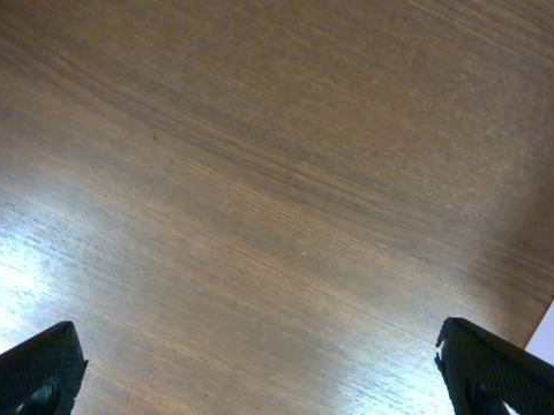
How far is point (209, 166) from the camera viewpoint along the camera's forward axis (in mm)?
309

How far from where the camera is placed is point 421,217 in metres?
0.305

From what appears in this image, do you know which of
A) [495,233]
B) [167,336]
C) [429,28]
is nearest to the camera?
[429,28]

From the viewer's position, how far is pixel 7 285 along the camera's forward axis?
340mm

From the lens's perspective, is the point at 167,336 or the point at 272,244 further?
the point at 167,336

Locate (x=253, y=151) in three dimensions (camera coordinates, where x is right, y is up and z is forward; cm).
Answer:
(-2.0, 4.5, 30.5)

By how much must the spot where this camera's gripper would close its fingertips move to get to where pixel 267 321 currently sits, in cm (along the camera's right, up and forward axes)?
(-0.5, -6.6, 23.4)

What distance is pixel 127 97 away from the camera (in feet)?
0.996

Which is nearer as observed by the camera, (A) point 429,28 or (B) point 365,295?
(A) point 429,28

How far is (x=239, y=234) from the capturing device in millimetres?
317

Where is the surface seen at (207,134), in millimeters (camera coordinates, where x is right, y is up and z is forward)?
(-57, 60, 305)

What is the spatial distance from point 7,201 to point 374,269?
12.91 inches

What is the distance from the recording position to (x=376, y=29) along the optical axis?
284mm

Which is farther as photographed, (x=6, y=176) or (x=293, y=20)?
(x=6, y=176)

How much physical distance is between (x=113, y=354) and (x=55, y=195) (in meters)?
0.156

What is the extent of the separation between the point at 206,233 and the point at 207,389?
14.9 cm

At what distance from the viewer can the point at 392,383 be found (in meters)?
0.331

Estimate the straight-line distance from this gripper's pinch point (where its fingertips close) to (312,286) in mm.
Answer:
231

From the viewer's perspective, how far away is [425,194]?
302 mm

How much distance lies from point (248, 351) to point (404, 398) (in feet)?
0.472

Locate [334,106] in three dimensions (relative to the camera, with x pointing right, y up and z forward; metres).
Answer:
(0.044, 0.079, 0.295)

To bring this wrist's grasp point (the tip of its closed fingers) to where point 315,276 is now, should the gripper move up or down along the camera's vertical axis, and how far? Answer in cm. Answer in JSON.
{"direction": "down", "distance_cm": 2.4}

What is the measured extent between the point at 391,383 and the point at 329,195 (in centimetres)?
17.7

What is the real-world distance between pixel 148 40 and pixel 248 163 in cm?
12.6

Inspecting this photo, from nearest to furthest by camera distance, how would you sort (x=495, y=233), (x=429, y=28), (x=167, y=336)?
(x=429, y=28) → (x=495, y=233) → (x=167, y=336)

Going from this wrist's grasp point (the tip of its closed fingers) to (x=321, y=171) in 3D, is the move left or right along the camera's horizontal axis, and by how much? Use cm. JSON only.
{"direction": "right", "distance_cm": 4.0}

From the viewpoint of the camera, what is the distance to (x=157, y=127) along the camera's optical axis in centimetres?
30.6
